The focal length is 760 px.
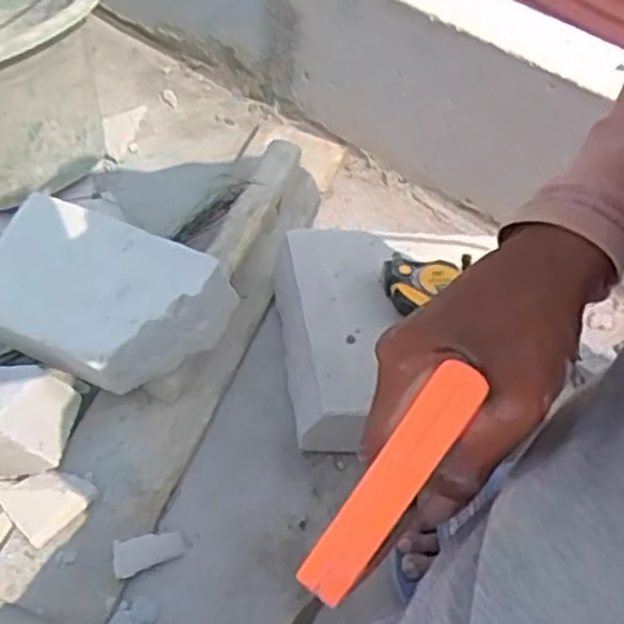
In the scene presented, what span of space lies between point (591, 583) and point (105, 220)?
19.53 inches

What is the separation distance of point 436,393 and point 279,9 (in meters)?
0.63

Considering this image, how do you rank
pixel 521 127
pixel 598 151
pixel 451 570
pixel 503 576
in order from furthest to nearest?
pixel 521 127 > pixel 598 151 > pixel 451 570 > pixel 503 576

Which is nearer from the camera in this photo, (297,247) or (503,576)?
(503,576)

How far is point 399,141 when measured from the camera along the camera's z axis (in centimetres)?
85.0

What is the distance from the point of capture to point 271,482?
656mm

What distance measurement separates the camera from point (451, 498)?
1.101ft

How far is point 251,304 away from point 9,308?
9.43 inches

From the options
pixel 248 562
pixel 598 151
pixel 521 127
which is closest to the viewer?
pixel 598 151

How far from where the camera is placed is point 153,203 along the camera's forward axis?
0.84 m

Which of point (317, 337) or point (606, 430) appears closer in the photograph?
point (606, 430)

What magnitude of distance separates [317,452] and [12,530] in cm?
26.2

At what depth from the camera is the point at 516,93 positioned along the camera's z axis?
78.5 centimetres

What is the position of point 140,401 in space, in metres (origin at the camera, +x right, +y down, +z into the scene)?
(-0.155, 0.080, 0.677)

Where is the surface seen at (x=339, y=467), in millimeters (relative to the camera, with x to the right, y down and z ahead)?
(24, 138, 674)

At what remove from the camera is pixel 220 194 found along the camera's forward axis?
29.99 inches

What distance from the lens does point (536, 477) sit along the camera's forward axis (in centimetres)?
30.6

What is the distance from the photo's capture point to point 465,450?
0.32m

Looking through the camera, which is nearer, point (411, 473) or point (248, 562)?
point (411, 473)

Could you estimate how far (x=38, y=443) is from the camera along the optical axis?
0.59 m

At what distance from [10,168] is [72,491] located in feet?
1.03

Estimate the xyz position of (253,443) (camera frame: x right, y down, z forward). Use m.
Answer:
(-0.051, 0.117, 0.668)

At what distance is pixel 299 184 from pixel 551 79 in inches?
10.54
